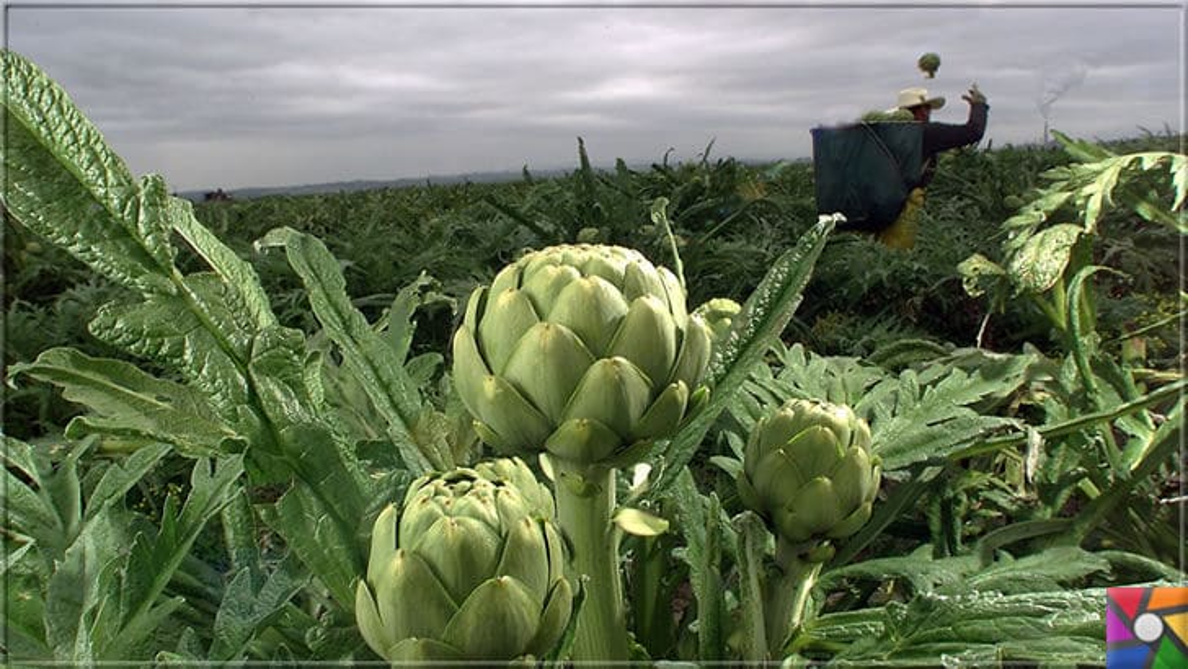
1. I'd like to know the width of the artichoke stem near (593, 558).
That'd be about 21 millimeters.
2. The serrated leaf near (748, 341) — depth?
Approximately 632 millimeters.
